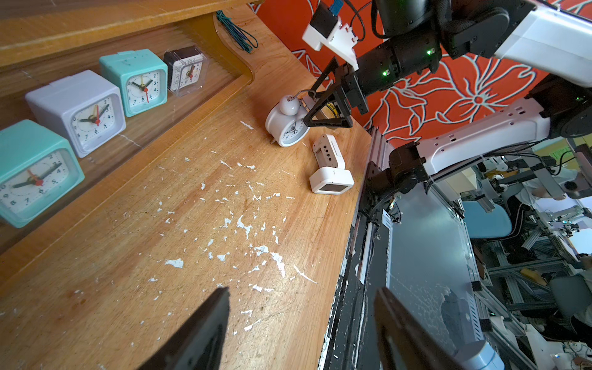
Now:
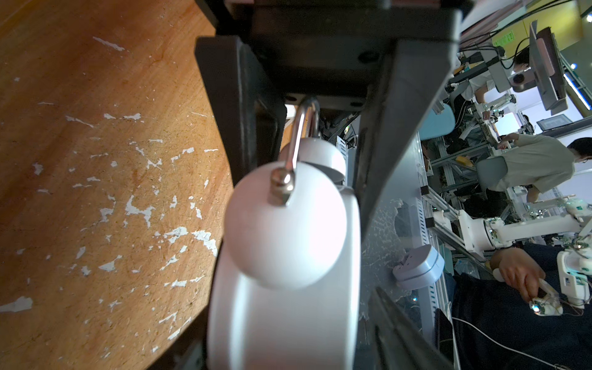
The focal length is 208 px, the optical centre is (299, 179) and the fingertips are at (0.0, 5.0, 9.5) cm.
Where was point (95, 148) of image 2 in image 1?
[229, 181]
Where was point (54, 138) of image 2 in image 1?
[213, 171]
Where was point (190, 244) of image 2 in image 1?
[268, 260]
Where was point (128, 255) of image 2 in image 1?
[233, 254]
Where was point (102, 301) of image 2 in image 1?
[214, 280]
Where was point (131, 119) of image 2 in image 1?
[249, 168]
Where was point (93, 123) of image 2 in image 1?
[231, 166]
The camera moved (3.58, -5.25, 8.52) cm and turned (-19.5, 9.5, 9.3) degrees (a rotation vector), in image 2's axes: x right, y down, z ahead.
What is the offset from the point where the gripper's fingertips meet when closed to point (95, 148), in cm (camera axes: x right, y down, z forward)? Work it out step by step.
Match in image 1: (229, 181)
Lens distortion: small
With the camera's turn undone = (229, 181) rotated by (19.5, -9.5, -9.3) degrees = (178, 121)
Parallax in x = 178 - 95 = 83 px
Pixels from centre = 178 - 299 = -121 px
Depth = (focal length * move right - pixels from centre * move ahead) / parallax = (208 * 3.58 - (-121) * 8.52) / 83 = (744.64 - (-1030.92)) / 83 = 1775.56 / 83 = 21.4 cm
Right of the camera: about -21.1 cm
Down from the camera: about -2.9 cm
From the fingertips = (right, down, depth) - fingertips = (-21.1, -2.9, 21.4) - (0.0, 5.0, 9.5) = (-21.1, -7.9, 11.9) cm
Is that point where the fingertips would close? no
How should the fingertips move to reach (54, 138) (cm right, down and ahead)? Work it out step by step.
Match in image 1: (213, 171)
Lens distortion: small
With the camera's turn undone = (213, 171) rotated by (19.5, -9.5, -9.3) degrees = (155, 112)
Parallax in x = 155 - 54 = 101 px
Pixels from centre = 155 - 299 = -144 px
Depth = (focal length * move right - pixels from centre * move ahead) / parallax = (208 * 3.58 - (-144) * 8.52) / 101 = (744.64 - (-1226.88)) / 101 = 1971.52 / 101 = 19.5 cm
Right of the camera: about -23.1 cm
Down from the camera: about -3.6 cm
From the fingertips = (right, down, depth) - fingertips = (-23.1, -3.6, 19.5) - (0.0, 5.0, 9.5) = (-23.1, -8.6, 10.0) cm
Is that point where the fingertips would close? no
